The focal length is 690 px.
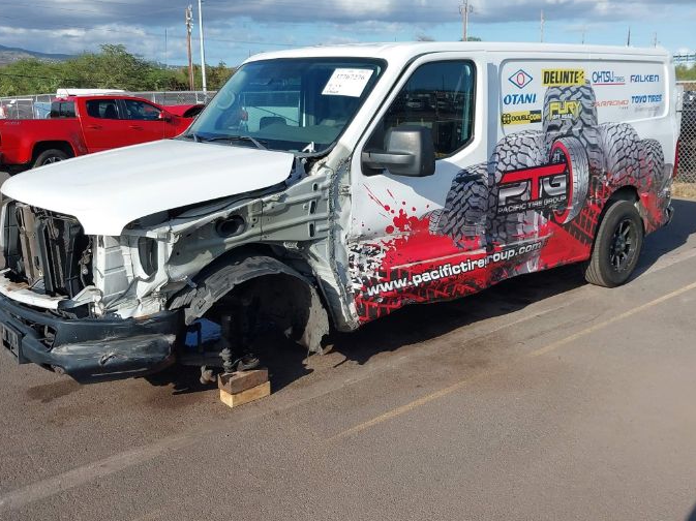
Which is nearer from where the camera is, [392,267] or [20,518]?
[20,518]

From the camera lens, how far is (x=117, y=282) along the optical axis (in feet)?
11.8

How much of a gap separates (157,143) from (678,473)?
13.2ft

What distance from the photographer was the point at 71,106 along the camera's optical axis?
14512mm

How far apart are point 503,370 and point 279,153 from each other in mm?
2195

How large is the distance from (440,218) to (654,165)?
10.4 feet

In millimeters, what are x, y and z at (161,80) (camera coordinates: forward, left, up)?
(50550, 13722, 13308)

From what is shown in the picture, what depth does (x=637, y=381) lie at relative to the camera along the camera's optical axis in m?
4.74

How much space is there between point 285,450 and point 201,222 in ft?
4.40

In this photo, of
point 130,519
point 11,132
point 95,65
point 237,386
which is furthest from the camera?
point 95,65

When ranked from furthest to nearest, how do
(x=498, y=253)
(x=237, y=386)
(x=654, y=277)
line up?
(x=654, y=277) > (x=498, y=253) > (x=237, y=386)

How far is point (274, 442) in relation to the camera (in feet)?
12.9

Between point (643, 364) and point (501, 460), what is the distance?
6.08 ft

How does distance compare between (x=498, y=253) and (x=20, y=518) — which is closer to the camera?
(x=20, y=518)

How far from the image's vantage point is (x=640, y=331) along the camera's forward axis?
568cm

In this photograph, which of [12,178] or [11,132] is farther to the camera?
[11,132]

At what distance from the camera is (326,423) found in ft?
13.6

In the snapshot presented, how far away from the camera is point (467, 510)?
3.34m

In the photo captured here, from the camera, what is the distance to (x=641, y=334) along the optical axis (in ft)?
18.4

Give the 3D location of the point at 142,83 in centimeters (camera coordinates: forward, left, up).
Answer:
(5078, 1524, 1314)

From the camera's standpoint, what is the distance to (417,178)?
15.0 feet

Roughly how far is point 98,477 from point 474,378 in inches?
96.8

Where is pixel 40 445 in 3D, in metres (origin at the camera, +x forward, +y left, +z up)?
(3.94, 1.73, -1.04)
